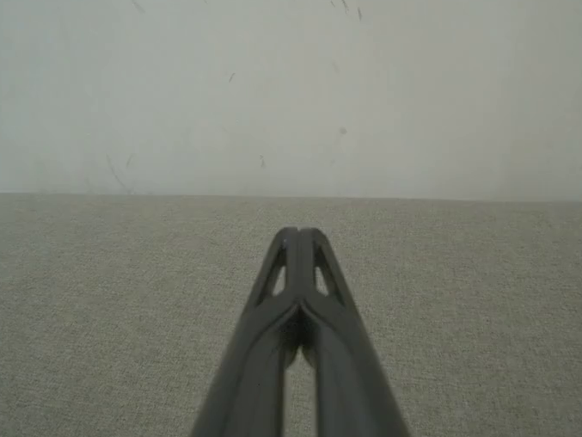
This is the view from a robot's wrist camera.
Work out whether the spot at <27, 217> or the spot at <482, 239> is the more distant one.
Answer:
Of the spot at <27, 217> and the spot at <482, 239>, the camera is farther from the spot at <27, 217>.
Tell me how far into the scene the spot at <167, 231> sits, measured from the camera. (in inches)
Answer:
Seen from the camera, the spot at <167, 231> lies at a depth of 17.4 inches.
Camera distance of the spot at <460, 388>? (in inches)
Answer:
The distance from the camera to the spot at <460, 388> comes out to 9.9 inches.
